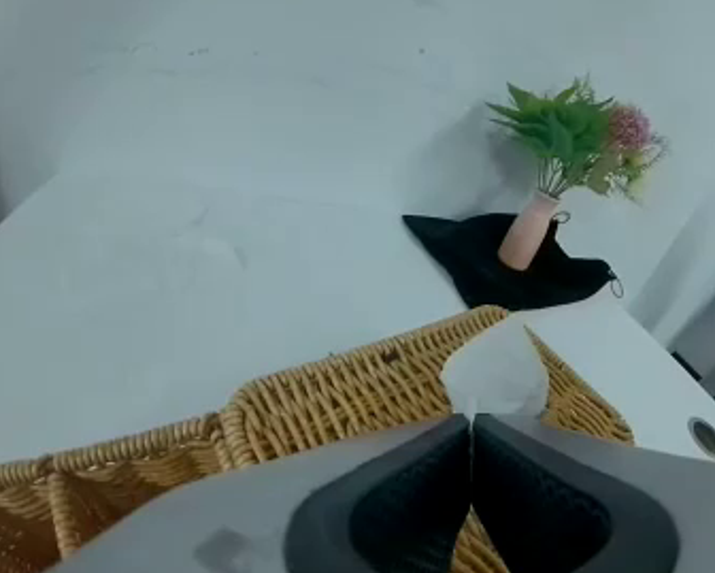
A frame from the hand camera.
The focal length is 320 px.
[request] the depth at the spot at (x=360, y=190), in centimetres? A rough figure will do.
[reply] 48 centimetres
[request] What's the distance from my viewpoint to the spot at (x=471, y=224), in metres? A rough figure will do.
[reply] 0.47 metres
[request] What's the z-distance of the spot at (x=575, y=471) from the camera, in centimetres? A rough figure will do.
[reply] 6 centimetres
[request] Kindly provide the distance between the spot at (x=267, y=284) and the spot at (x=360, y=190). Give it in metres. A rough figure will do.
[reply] 0.22 metres
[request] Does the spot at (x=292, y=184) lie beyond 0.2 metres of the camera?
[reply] yep
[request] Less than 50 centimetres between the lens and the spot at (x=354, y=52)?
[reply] yep
